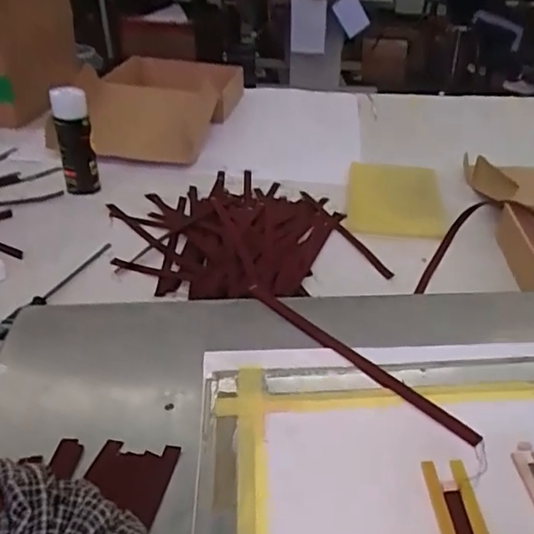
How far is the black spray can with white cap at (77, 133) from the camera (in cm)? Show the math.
Opposite edges: (66, 86), (84, 194)
True span ≈ 21.0 cm
Apparent span = √((84 - 66)² + (194 - 86)²) = 109 px
Focal length ≈ 580 px
Depth = focal length · true span / apparent span = 580 · 21.0 / 109 = 111.7 cm
